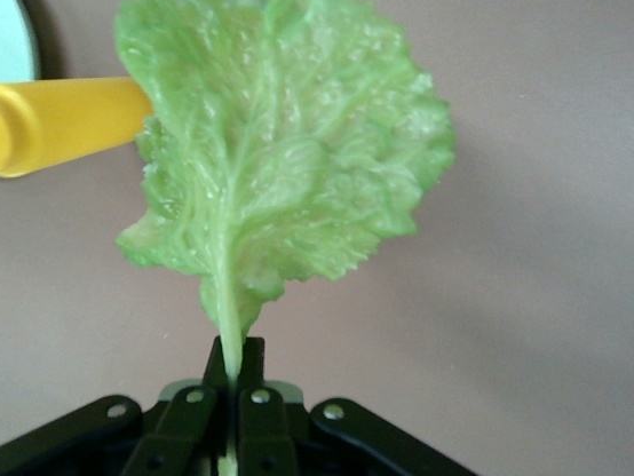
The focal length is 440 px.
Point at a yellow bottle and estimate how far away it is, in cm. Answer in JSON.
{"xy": [7, 129], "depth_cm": 20.7}
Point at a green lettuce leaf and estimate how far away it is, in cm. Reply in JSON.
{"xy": [296, 137], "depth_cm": 14.8}
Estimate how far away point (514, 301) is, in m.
0.31
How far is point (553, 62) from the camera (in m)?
0.26
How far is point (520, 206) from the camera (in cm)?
29.0
